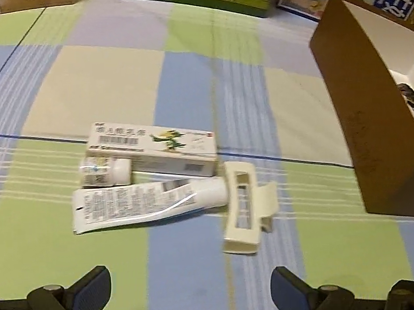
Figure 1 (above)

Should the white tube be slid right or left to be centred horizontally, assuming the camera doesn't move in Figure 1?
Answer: Right.
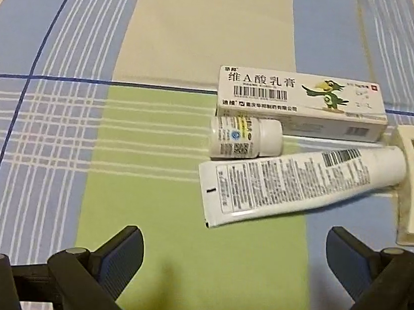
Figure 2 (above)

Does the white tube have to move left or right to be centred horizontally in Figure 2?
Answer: Left.
